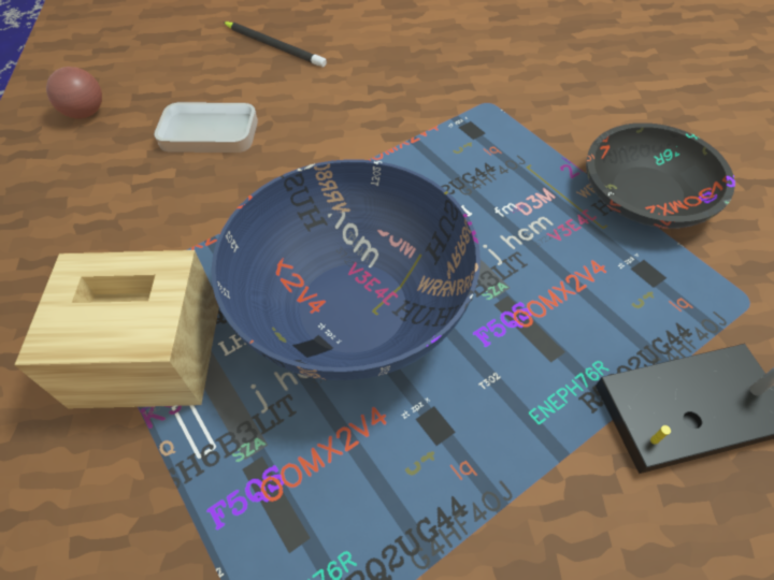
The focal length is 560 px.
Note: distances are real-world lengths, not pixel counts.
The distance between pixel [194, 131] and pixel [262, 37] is 13 centimetres.
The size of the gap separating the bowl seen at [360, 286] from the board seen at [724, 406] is 9 centimetres.
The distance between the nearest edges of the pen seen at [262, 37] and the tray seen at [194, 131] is 8 centimetres.
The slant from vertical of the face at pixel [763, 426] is 90 degrees.
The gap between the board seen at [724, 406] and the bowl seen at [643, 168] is 8 centimetres.
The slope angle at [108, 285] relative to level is 90 degrees.
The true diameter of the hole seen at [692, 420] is 1 centimetre.
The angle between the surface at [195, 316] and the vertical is 0 degrees.
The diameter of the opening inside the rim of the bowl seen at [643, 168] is 9 centimetres.
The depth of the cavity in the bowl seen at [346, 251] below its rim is 6 centimetres.
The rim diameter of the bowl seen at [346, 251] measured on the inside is 14 centimetres.
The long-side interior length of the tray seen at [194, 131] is 7 centimetres.
